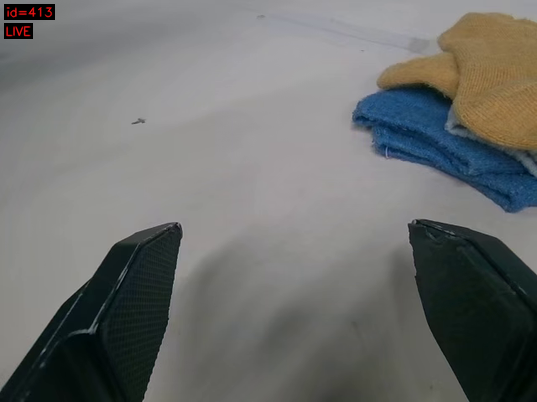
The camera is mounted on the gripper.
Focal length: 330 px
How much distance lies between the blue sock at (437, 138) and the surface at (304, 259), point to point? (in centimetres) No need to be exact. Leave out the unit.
9
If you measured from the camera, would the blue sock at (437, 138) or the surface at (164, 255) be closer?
surface at (164, 255)
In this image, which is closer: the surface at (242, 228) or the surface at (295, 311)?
surface at (295, 311)
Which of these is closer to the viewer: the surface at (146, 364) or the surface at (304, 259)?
surface at (146, 364)
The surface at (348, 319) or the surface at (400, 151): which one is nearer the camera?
surface at (348, 319)
